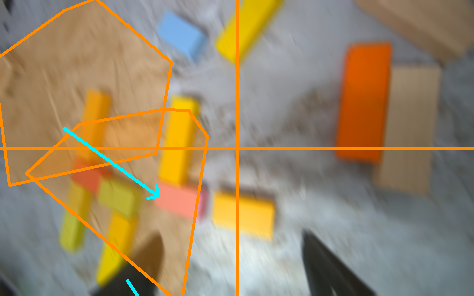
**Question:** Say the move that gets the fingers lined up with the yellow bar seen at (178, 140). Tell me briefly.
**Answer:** You'd go 62 millimeters left and 11 millimeters up.

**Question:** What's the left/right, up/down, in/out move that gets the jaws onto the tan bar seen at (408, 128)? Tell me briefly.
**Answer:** That's 131 millimeters right, 44 millimeters up and 57 millimeters forward.

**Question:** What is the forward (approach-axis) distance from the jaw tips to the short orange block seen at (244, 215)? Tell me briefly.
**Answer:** Something like 52 millimeters.

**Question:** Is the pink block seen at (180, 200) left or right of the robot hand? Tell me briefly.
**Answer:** Should be left.

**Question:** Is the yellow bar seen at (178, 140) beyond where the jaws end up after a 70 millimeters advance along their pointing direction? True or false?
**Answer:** True.

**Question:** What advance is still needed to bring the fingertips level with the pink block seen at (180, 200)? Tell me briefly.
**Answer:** Close to 74 millimeters.

